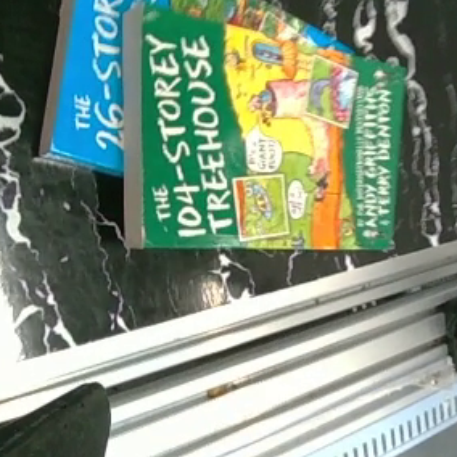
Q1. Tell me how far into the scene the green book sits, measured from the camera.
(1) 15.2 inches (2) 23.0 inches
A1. 1

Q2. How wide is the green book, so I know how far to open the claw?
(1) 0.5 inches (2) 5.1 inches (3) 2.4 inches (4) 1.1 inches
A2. 2

